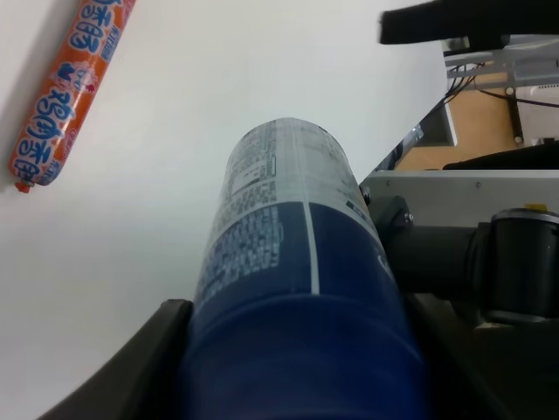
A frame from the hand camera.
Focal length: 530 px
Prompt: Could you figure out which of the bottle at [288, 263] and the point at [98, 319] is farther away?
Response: I'd go with the point at [98, 319].

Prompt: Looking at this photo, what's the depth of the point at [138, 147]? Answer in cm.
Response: The depth is 37.3 cm.

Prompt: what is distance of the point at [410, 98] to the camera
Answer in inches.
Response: It's about 26.3 in away.

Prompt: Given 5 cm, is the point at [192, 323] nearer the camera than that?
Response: no

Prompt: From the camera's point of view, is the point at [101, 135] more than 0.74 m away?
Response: no

